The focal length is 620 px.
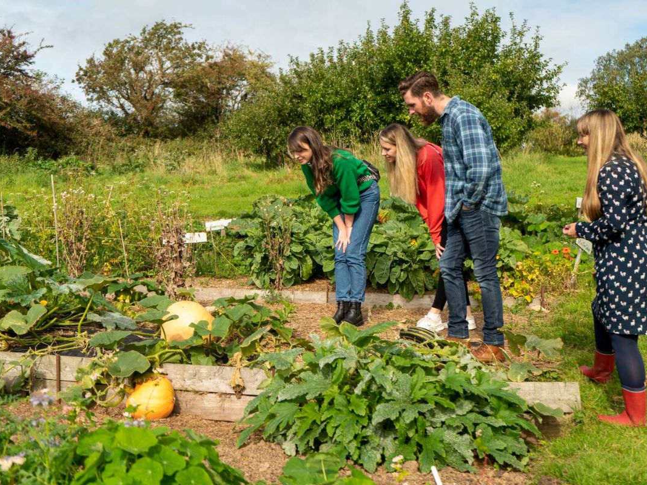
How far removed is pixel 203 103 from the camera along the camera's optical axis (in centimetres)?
2418

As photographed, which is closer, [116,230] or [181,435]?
[181,435]

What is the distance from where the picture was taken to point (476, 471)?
2.64 meters

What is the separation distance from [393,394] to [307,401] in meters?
0.45

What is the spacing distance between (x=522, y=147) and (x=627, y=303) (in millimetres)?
14817

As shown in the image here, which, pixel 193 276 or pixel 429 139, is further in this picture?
pixel 429 139

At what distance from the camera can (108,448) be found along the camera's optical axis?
1864 millimetres

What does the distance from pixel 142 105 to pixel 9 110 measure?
705cm

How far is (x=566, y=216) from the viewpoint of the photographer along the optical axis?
21.0 ft

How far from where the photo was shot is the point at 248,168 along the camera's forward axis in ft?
52.4

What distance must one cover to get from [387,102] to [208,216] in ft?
32.6

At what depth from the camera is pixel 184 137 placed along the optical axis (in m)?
23.9

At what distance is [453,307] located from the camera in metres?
3.90

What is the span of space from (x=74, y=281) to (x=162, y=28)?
72.4 feet

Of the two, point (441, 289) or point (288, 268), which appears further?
point (288, 268)

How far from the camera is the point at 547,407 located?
287cm

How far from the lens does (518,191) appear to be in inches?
396

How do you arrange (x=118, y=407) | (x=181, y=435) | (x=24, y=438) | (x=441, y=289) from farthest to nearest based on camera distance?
(x=441, y=289) → (x=118, y=407) → (x=24, y=438) → (x=181, y=435)

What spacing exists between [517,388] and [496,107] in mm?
12583

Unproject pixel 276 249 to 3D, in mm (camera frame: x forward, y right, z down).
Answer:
(5574, -426, 63)

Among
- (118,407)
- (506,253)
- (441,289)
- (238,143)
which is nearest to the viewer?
(118,407)

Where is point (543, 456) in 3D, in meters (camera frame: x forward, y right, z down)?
(2.78, 0.99, 0.97)

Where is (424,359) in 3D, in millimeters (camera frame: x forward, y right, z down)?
(2958, 486, 560)
